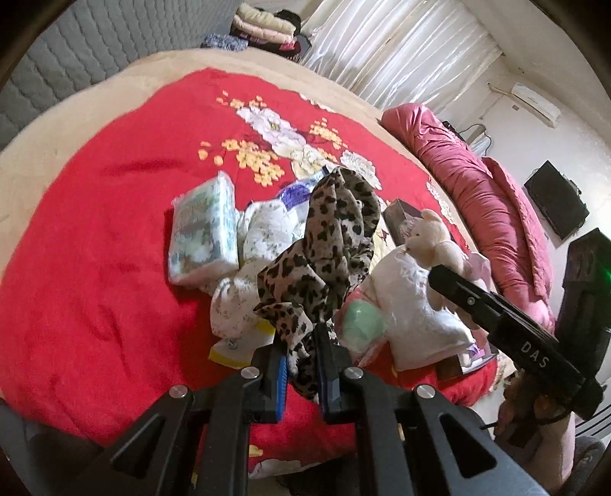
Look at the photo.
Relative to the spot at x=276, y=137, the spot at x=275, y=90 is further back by 13.0 centimetres.
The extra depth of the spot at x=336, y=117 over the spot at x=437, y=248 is 42.3 centimetres.
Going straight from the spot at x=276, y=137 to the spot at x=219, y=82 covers 23.5 centimetres.
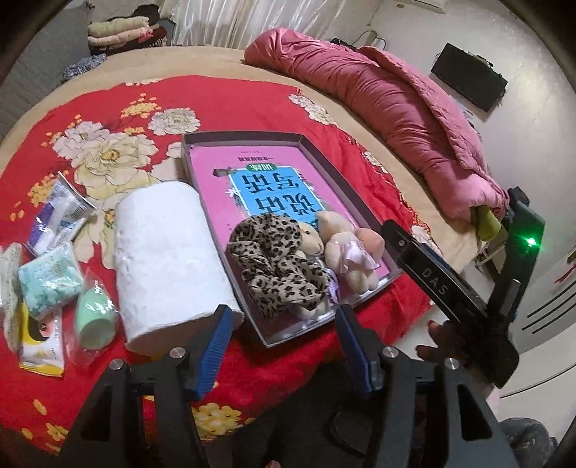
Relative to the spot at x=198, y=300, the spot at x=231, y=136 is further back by 19.4 centimetres.
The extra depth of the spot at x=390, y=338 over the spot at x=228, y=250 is 5.1 centimetres.
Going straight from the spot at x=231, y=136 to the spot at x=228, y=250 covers 21.5 centimetres.
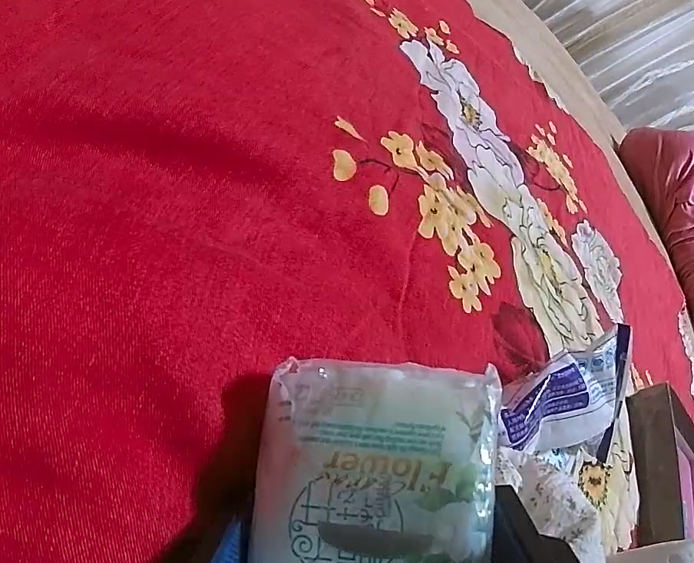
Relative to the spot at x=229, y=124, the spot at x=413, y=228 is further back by 4.9 centimetres.
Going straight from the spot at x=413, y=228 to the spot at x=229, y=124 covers 9.0 centimetres.
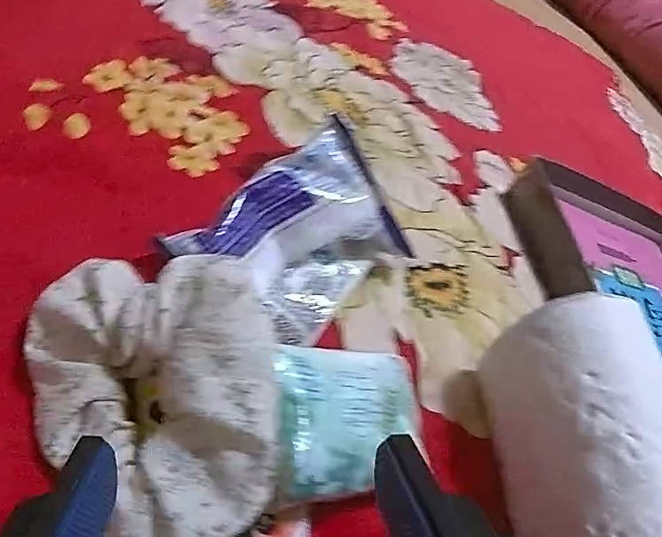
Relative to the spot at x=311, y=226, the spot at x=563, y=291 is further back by 8.8 centimetres.
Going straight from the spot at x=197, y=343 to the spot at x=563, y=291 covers 25.0 centimetres.
